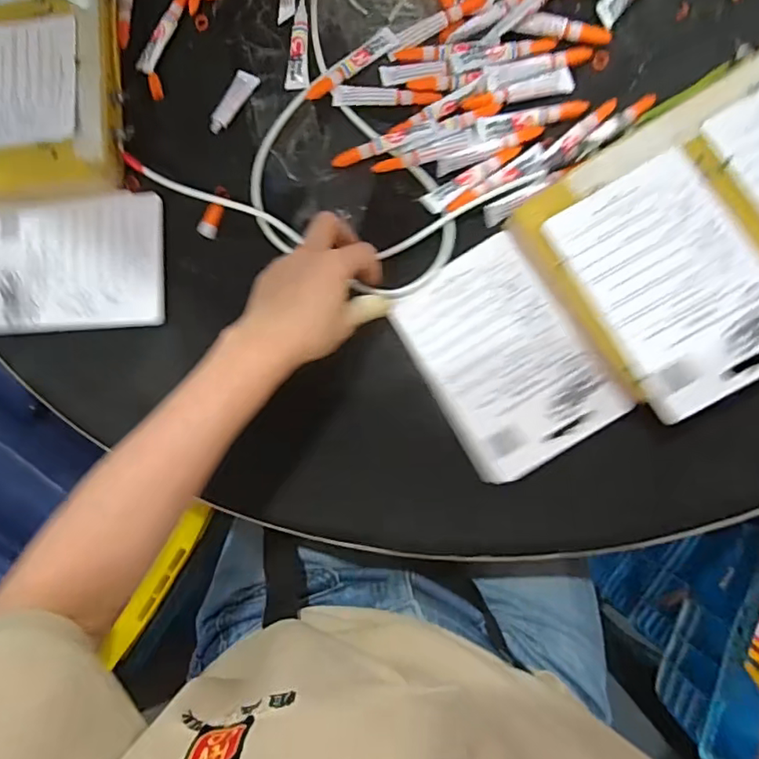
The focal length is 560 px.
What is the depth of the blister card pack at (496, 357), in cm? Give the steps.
Opposite edges: (448, 264), (564, 451)
Real size ≈ 16.7 cm
Size in pixels = √((564 - 448)² + (451 - 264)²) = 220 px
Distance from the camera = focal length · real size / size in pixels = 560 · 16.7 / 220 = 42.5 cm
